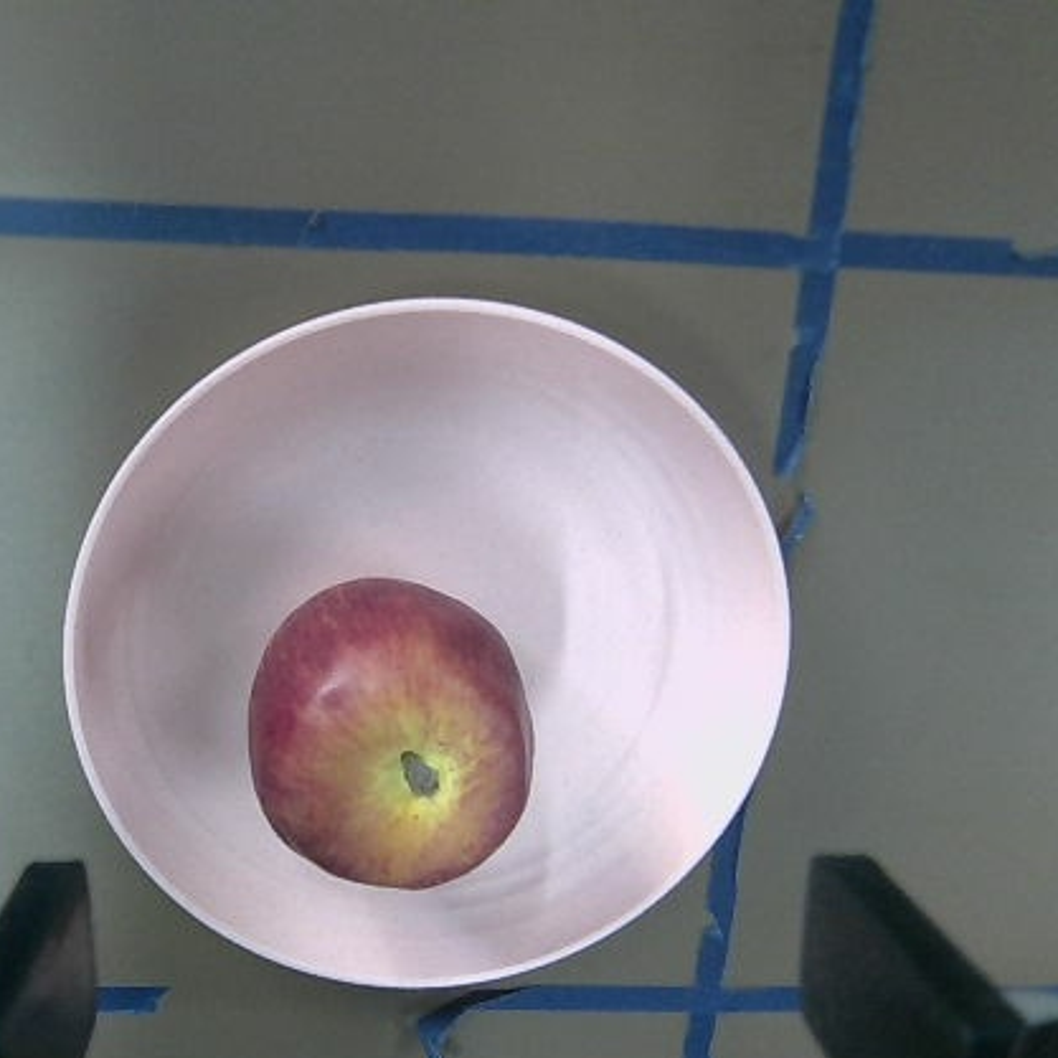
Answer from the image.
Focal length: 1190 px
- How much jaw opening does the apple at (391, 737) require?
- 6.8 cm
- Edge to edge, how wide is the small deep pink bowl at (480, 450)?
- 19.4 cm
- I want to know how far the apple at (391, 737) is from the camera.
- 27.4 cm
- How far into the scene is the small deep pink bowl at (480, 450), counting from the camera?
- 32.2 cm
